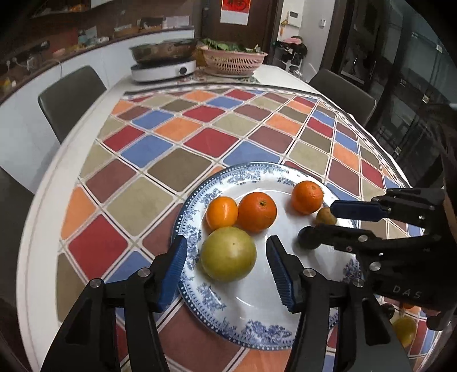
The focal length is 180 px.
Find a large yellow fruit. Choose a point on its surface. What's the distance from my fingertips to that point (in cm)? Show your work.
Where the fingertips would meet: pixel (226, 240), depth: about 13.1 cm
Large yellow fruit: pixel (229, 252), depth: about 12.6 cm
Ahead = object depth - fingertip depth = 12.6 - 13.1 = -0.5 cm
Right of the fingertips: about 0.2 cm
Down from the fingertips: about 0.8 cm
Total distance = sqrt(ahead^2 + right^2 + down^2) = sqrt((-0.5)^2 + 0.2^2 + 0.8^2) = 1.0 cm
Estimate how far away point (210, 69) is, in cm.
52.3
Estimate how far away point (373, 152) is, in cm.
34.3
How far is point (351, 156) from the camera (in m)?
0.30
